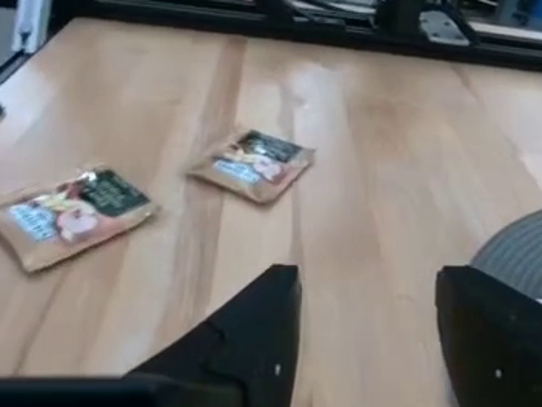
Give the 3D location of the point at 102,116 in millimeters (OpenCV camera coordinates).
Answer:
(-125, -65, 382)

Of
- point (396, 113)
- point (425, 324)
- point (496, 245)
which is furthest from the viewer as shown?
point (396, 113)

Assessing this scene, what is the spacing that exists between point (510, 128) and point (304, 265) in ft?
0.930

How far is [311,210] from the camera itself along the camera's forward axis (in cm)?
31.4

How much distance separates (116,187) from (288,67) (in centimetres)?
25.5

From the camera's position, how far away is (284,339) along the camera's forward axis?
83mm

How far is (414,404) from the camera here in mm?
211

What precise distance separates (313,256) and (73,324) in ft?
0.408

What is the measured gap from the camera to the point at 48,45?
0.474m

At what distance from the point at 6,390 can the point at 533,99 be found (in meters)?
0.566

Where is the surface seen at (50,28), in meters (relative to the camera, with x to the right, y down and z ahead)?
(-0.217, -0.173, 0.507)

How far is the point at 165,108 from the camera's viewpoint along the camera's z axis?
0.401 m

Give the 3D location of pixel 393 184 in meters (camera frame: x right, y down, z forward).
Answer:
(0.087, -0.014, 0.346)

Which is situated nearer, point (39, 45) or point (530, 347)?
point (530, 347)

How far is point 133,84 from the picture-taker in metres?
0.430

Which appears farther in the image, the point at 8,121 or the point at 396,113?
the point at 396,113

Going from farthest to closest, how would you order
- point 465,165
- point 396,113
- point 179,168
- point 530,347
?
point 396,113, point 465,165, point 179,168, point 530,347

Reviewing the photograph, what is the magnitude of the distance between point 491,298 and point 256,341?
0.135 ft

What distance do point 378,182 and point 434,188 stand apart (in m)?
0.042

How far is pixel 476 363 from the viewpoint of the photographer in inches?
3.20

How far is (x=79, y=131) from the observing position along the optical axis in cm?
36.1

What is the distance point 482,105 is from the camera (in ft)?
1.564

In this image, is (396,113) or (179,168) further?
(396,113)
